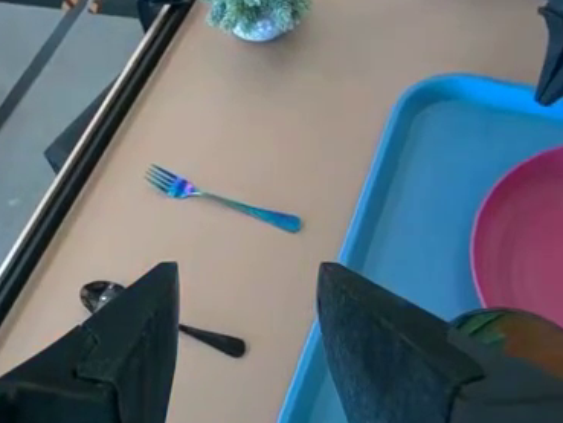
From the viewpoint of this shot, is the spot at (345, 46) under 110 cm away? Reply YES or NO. YES
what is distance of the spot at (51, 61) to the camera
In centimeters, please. 202.3 cm
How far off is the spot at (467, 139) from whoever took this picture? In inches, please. 21.1 in
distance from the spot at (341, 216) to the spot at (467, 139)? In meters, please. 0.152 m
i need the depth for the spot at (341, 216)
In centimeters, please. 51.4 cm
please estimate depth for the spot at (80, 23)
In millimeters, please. 2118 mm
